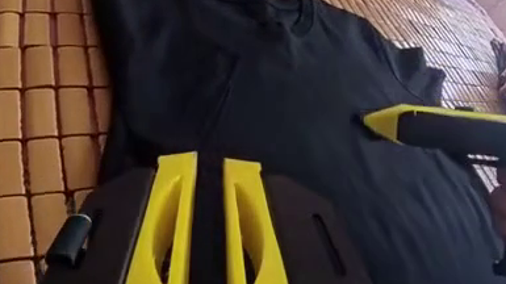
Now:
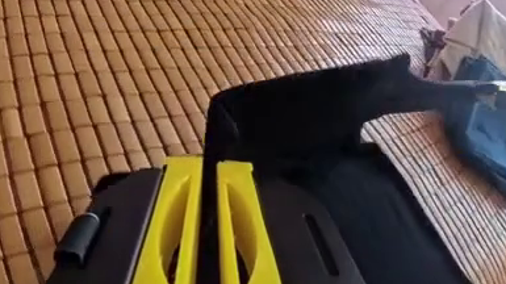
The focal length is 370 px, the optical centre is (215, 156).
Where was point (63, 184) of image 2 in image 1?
[59, 111]
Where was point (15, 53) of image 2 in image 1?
out of view
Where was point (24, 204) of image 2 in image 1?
out of view
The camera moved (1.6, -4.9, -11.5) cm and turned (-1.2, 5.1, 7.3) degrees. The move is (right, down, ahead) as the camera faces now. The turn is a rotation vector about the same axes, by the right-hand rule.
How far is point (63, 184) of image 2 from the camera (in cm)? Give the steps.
Match in image 1: (59, 111)
Lens distortion: too large to triangulate
Depth by eye ≈ 34.7 cm
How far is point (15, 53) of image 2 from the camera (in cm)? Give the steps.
Match in image 1: out of view, so can't triangulate
Depth by eye ≈ 40.3 cm
